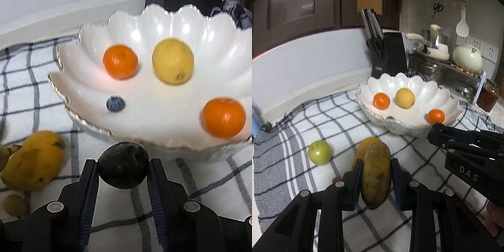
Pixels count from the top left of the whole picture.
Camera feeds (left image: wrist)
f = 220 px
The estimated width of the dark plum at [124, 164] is 2.9 centimeters.
